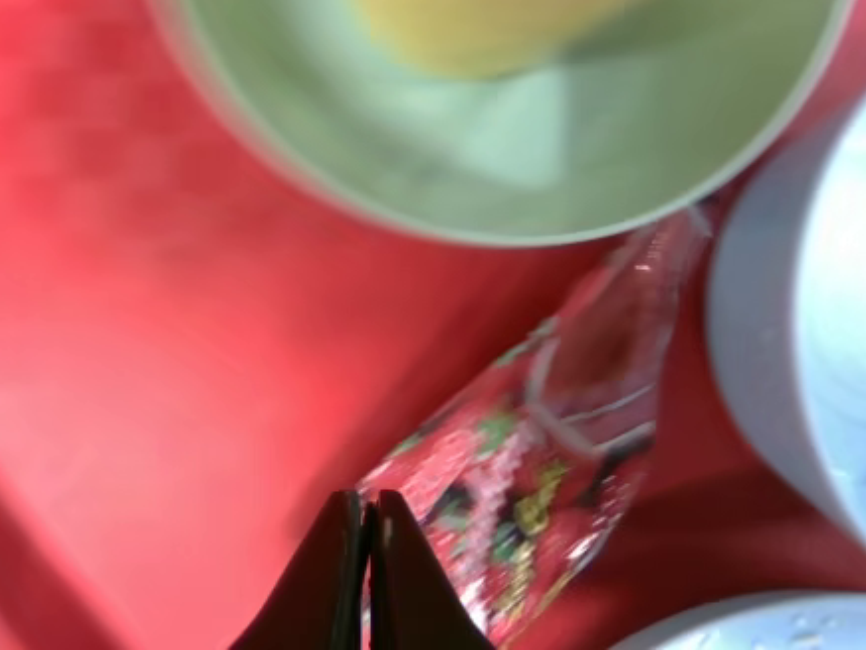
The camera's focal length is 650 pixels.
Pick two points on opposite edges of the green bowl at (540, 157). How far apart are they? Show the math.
Physical size ≈ 12.1 cm
Edge pixels: (205, 91), (809, 91)
Size in pixels = 809 − 205 = 604 px
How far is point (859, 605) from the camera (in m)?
0.145
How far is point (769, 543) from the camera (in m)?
0.157
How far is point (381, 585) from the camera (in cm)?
6.6
